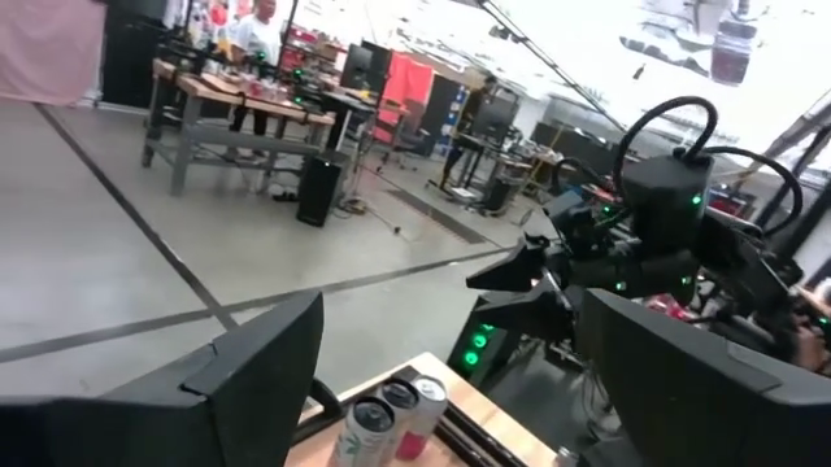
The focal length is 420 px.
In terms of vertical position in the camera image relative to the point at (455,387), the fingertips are further up.
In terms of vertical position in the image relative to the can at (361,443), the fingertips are further up.
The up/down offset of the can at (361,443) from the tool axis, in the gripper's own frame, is 33.3 centimetres down.
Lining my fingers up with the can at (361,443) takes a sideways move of 7.7 centimetres left.
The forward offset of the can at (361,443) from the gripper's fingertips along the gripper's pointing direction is 27.7 centimetres.
